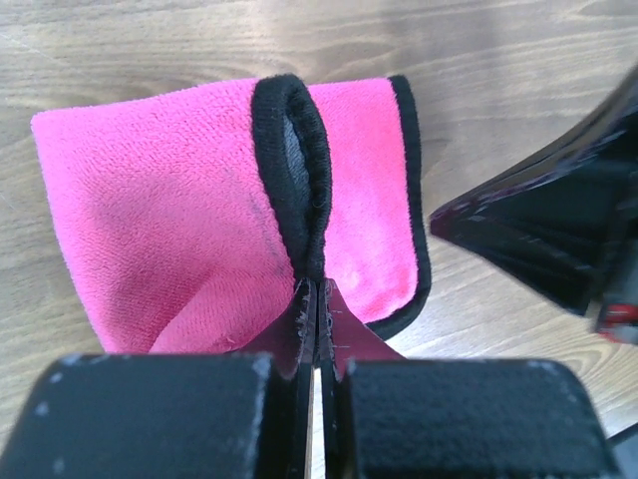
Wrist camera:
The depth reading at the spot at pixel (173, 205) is 15.4 cm.
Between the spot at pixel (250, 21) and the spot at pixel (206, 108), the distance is 7.1 cm.
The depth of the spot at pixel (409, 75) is 22.3 cm.
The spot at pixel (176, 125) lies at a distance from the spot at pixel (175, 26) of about 6.6 cm.
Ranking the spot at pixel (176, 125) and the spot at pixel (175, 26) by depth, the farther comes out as the spot at pixel (175, 26).
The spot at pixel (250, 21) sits 19.4 cm from the camera.
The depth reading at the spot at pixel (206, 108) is 15.4 cm.
